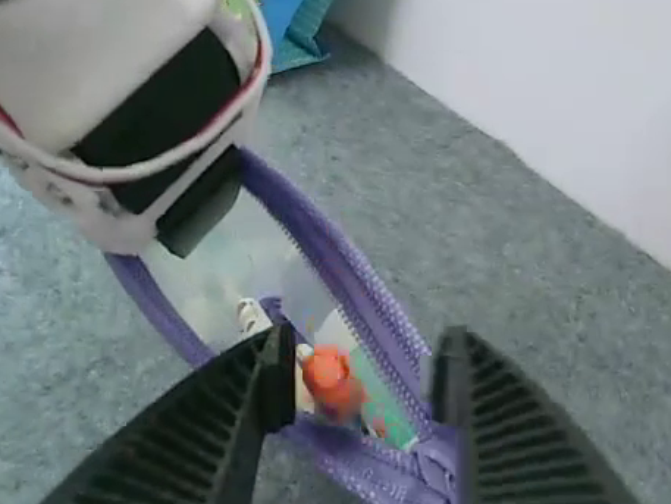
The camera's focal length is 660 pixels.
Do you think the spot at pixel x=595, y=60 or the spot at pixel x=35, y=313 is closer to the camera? spot at pixel x=35, y=313
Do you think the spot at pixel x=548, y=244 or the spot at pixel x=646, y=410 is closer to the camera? spot at pixel x=646, y=410
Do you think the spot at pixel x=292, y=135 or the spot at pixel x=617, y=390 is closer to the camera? spot at pixel x=617, y=390
